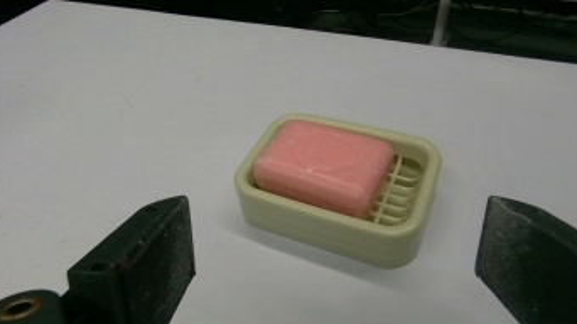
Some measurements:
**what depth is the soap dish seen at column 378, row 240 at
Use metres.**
0.205 m

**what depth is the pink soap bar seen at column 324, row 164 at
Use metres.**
0.221 m

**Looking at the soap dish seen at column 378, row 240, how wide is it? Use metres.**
0.120 m

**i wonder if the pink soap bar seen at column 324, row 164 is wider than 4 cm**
Yep

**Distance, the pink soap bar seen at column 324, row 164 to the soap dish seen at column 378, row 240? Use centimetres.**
5.5 cm

